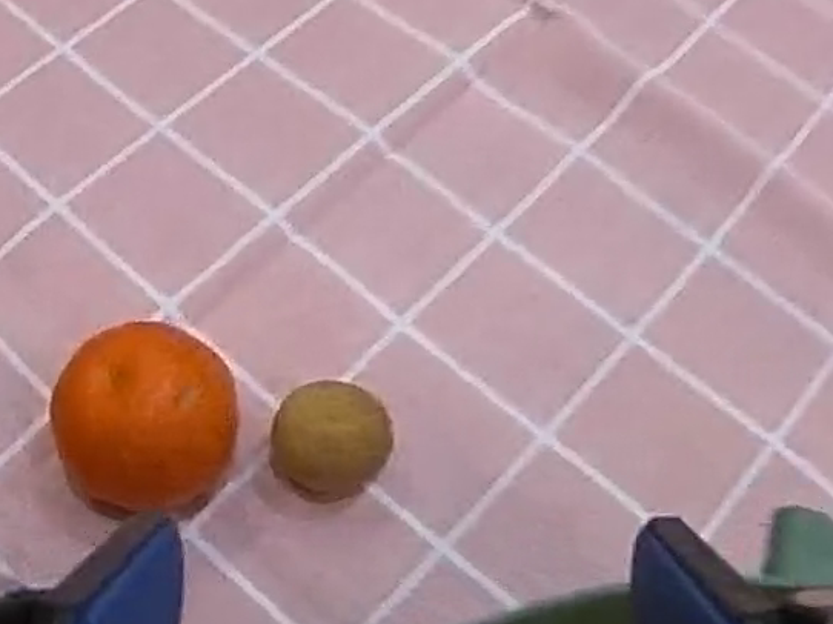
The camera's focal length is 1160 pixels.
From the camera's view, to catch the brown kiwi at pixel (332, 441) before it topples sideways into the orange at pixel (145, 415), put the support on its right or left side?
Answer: left
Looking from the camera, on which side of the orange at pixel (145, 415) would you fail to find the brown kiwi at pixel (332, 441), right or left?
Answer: left
